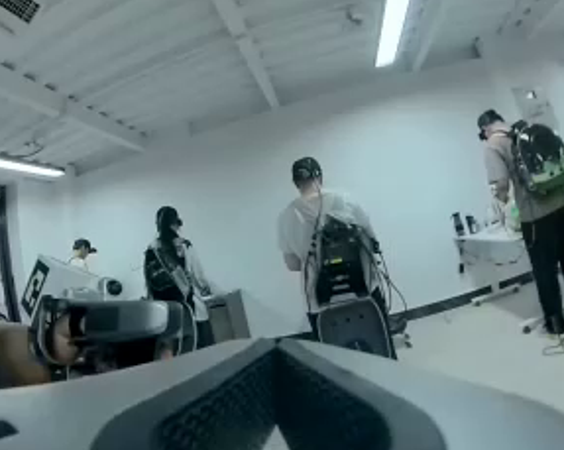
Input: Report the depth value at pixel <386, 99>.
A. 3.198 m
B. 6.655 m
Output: A.
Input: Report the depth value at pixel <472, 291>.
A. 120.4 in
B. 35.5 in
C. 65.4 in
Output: A.
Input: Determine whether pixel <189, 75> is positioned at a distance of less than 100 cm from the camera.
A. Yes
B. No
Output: B.
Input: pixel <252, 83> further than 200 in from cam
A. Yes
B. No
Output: B.
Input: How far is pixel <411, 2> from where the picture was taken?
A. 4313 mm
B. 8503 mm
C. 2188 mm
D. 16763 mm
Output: C.
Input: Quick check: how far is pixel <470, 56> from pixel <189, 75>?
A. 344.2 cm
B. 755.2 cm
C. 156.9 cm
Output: A.
